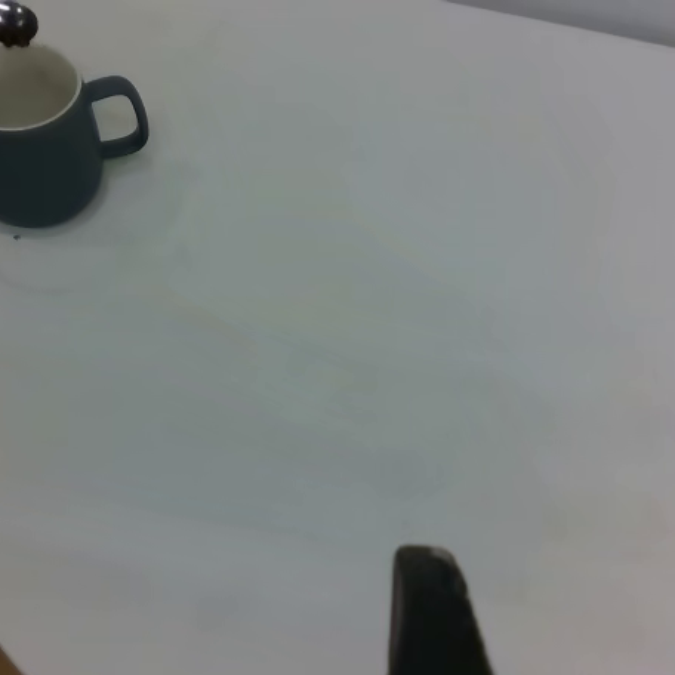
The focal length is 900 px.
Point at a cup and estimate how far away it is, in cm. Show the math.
Location: (21, 163)
Edge pixels: (47, 46), (47, 225)
Size in pixels = 225 - 46 = 179 px
Actual size ≈ 11.0 cm
Depth = focal length * actual size / size in pixels = 900 * 11.0 / 179 = 55.3 cm
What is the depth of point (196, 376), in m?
0.541
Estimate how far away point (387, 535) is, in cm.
49.4
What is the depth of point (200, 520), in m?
0.495
